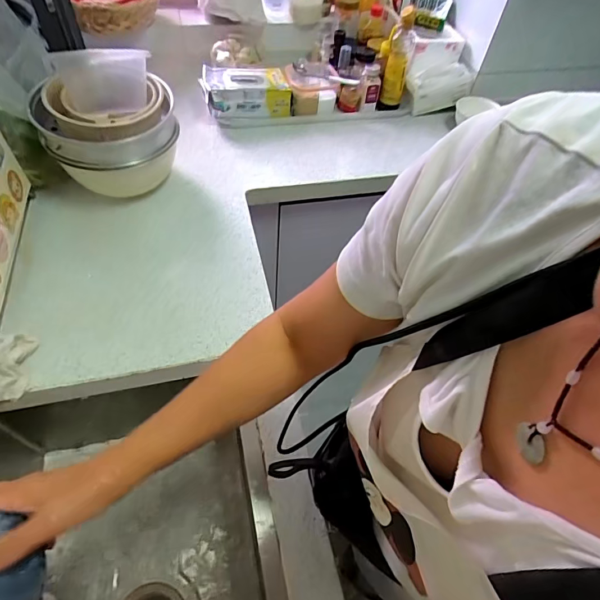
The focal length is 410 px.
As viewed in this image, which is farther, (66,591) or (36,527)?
(66,591)

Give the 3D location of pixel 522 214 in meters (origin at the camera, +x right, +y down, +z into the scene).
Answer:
(0.116, -0.045, 0.212)

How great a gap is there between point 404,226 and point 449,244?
0.03 meters

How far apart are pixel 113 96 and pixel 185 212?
25.9cm

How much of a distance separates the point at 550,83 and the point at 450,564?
1297 mm

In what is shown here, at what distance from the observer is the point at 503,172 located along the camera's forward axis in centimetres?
22.2

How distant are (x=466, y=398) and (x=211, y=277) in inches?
23.10

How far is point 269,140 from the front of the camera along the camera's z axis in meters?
1.09

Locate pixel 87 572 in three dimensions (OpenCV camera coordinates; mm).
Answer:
(-331, 423, 631)

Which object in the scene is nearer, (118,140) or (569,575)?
(569,575)

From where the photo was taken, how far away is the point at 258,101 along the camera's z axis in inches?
40.96

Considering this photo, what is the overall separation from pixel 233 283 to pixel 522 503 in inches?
24.02

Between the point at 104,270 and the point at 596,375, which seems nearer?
the point at 596,375

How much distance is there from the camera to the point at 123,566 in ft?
2.14

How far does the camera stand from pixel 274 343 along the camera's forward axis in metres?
0.40

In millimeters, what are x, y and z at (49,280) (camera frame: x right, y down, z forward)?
(-449, -36, 728)

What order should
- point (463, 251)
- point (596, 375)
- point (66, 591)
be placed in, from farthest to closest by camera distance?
point (66, 591)
point (463, 251)
point (596, 375)

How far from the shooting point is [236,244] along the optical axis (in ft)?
2.67

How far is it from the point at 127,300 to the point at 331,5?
3.584 ft

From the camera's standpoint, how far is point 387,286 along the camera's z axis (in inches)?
11.45

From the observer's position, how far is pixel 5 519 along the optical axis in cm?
32.3

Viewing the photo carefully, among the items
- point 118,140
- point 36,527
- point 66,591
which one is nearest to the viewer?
point 36,527

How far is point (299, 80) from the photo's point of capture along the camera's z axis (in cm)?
105.4
